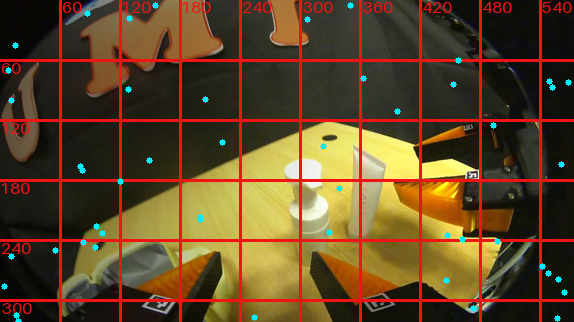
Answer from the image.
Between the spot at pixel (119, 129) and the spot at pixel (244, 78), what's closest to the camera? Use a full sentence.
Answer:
Checking the spot at pixel (119, 129) against the spot at pixel (244, 78), the one with less depth is the spot at pixel (119, 129).
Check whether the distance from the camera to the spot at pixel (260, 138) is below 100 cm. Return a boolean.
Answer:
True
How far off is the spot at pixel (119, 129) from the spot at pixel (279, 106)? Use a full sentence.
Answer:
A string stretched from the spot at pixel (279, 106) to the spot at pixel (119, 129) would measure 50.3 cm.
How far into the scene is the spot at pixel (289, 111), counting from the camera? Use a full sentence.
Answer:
The range from the camera to the spot at pixel (289, 111) is 64.5 cm.
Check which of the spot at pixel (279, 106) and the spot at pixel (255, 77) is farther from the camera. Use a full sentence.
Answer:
For the spot at pixel (279, 106) versus the spot at pixel (255, 77), the deeper object is the spot at pixel (279, 106).
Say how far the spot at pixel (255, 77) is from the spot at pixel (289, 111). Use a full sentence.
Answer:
Going straight from the spot at pixel (255, 77) to the spot at pixel (289, 111) covers 18.4 cm.
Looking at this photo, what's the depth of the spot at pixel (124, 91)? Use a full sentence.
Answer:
Relative to the camera, the spot at pixel (124, 91) sits at a depth of 30.7 cm.
